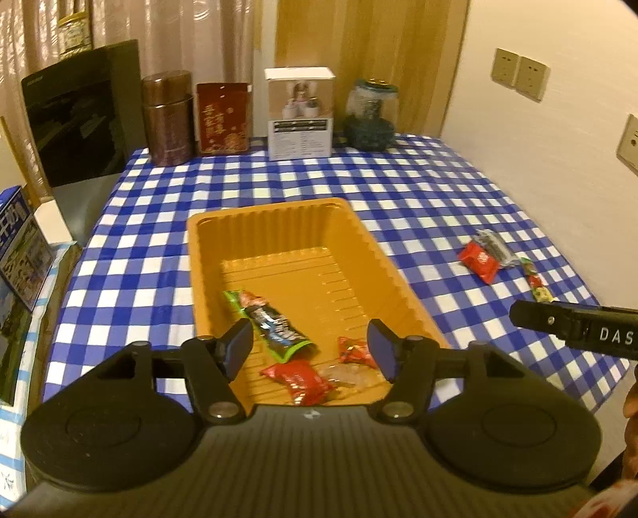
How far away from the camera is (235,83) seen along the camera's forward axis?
50.1cm

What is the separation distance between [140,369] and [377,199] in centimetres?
50.2

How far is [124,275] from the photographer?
1.138 feet

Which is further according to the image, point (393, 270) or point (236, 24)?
point (236, 24)

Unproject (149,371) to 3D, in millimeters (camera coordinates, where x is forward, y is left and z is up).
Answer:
(72, 46, -34)

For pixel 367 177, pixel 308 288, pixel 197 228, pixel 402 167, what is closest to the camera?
pixel 197 228

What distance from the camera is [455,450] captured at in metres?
0.04

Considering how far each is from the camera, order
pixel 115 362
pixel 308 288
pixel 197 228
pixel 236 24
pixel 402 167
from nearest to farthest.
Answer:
pixel 115 362
pixel 197 228
pixel 308 288
pixel 402 167
pixel 236 24

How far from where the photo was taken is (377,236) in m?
0.45

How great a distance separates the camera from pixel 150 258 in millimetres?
375

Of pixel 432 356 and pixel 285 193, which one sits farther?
pixel 285 193

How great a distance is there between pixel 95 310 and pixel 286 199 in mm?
351

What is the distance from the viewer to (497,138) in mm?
590

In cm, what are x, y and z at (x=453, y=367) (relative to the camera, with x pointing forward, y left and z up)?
(8.3, -4.6, -3.7)

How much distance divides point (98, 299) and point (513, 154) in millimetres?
837

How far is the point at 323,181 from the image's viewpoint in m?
0.56

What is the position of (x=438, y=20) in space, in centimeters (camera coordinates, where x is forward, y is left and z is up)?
(54.5, -33.3, 60.4)

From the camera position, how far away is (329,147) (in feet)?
2.01

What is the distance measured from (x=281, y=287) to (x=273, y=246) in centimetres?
6.4

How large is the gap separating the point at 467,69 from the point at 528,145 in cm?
29.4

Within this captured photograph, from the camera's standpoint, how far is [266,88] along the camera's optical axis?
1.645ft

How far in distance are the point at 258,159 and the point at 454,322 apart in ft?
1.60
